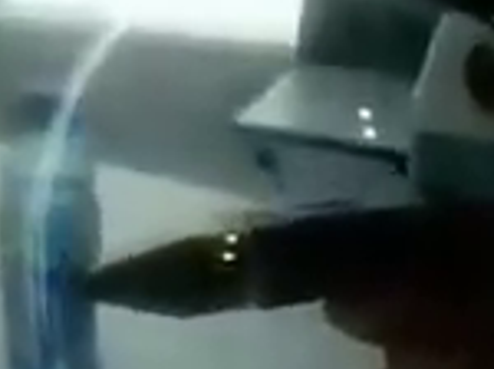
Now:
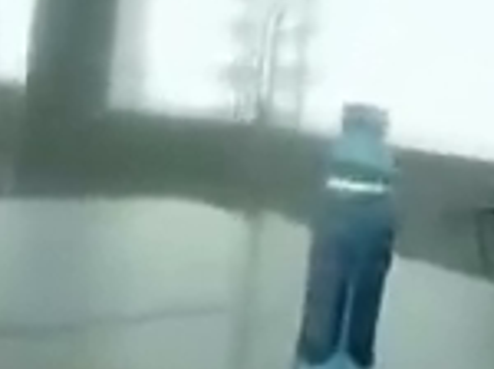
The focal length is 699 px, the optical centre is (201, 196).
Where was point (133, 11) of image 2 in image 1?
out of view
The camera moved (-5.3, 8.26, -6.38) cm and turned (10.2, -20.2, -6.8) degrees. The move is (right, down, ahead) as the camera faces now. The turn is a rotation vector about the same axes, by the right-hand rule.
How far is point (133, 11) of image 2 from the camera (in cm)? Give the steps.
Match in image 1: out of view, so can't triangulate
Estimated depth ≈ 234.3 cm
